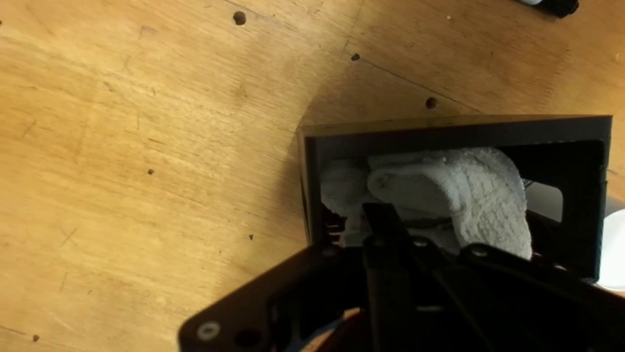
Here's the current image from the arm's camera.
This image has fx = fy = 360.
Prompt: What is the depth value of the surface at [444, 20], in centimeters?
Response: 27.2

Prompt: closer to camera: the surface at [476, 180] or the surface at [216, 92]?
Response: surface at [476, 180]

Prompt: Not the pixel distance, the real one: how far is the surface at [216, 92] from the surface at [28, 236], in centimeters?
Response: 18.5

